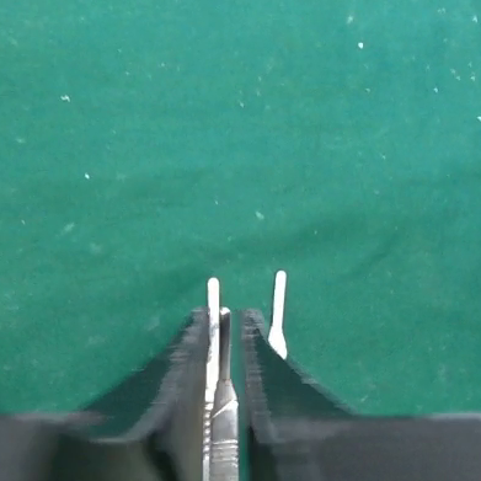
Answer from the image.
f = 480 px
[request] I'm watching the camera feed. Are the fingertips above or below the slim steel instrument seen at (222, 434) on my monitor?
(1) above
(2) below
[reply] 1
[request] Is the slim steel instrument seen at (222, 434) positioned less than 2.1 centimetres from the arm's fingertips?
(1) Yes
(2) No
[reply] 2
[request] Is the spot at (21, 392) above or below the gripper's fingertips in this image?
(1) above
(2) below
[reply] 2
